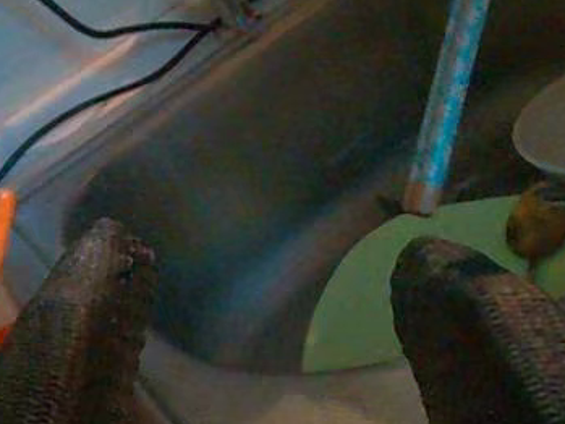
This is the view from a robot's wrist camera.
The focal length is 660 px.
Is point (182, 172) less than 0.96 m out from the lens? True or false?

True.

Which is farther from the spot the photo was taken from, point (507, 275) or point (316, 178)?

point (316, 178)

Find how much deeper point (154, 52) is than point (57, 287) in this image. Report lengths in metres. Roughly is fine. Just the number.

0.46

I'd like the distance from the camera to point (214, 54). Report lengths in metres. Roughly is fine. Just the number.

0.51

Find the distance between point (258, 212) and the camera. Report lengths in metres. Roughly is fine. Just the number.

0.52

